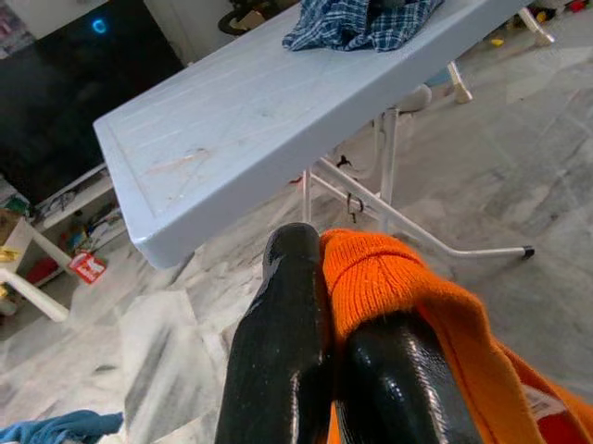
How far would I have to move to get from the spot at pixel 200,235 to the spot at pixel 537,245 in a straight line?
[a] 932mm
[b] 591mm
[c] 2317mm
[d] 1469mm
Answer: [a] 932mm
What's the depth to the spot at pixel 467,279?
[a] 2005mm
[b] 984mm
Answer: [b] 984mm
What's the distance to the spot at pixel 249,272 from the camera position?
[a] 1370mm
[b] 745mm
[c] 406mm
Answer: [a] 1370mm
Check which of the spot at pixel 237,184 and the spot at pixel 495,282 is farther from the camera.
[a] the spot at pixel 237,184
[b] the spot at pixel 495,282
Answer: [b] the spot at pixel 495,282
